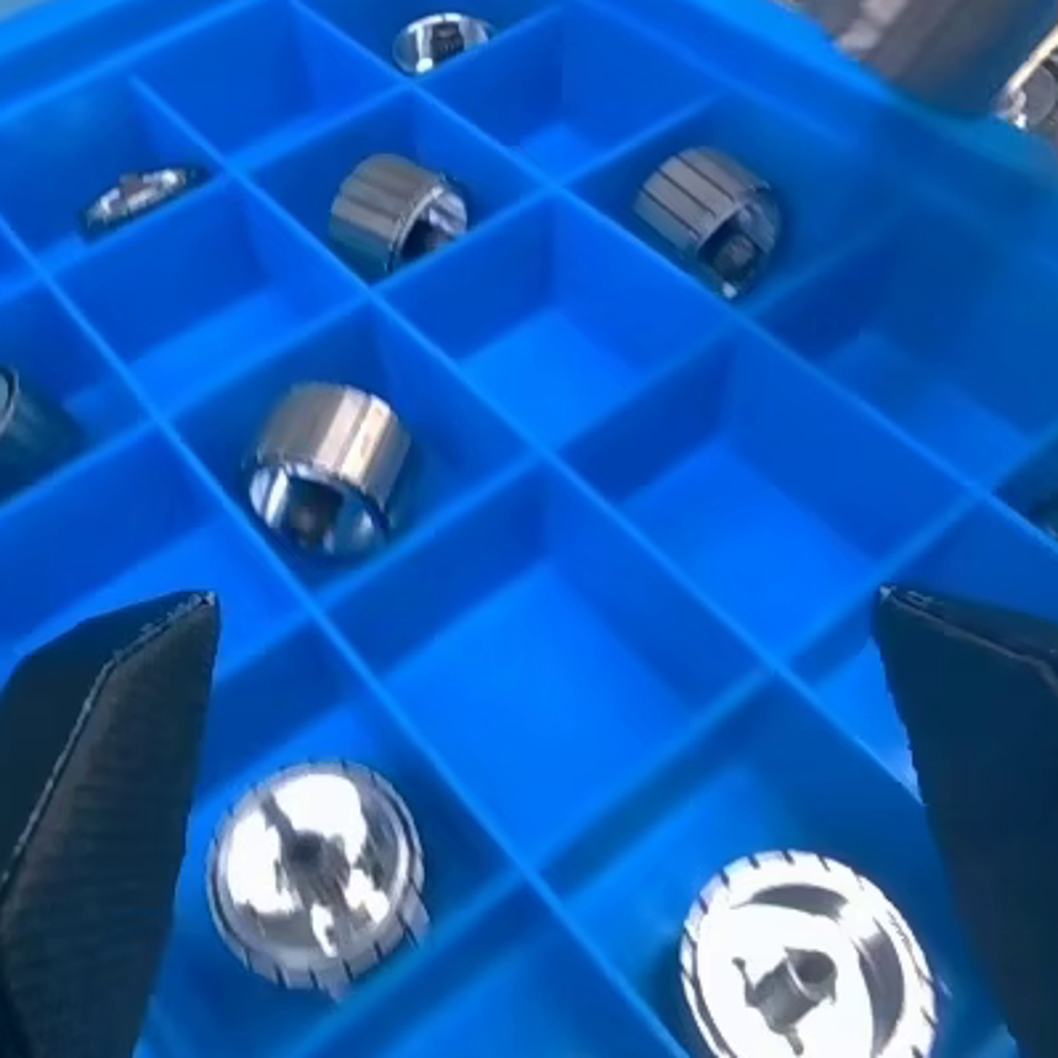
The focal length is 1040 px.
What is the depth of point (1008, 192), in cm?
20.1
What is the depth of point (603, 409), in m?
0.204
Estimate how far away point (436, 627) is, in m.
0.208
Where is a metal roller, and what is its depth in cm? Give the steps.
Location: (704, 202)
Endpoints: (663, 163), (764, 264)
Size in the image = √((764 - 663)² + (264 - 163)²) = 143 px
Physical size ≈ 3.3 cm
Distance = focal length × physical size / size in the image = 1040 × 3.3 / 143 = 24.0 cm
